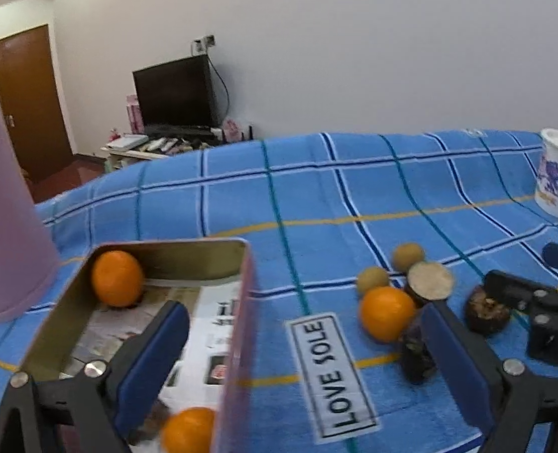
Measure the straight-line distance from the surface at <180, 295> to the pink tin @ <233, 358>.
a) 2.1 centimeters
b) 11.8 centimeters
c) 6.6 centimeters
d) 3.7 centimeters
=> b) 11.8 centimeters
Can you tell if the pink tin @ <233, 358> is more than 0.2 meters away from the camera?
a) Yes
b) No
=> b) No
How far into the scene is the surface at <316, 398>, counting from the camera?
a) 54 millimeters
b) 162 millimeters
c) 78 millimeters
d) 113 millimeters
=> b) 162 millimeters
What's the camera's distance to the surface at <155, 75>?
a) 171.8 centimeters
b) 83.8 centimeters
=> a) 171.8 centimeters
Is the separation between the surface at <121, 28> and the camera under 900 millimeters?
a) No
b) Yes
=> a) No
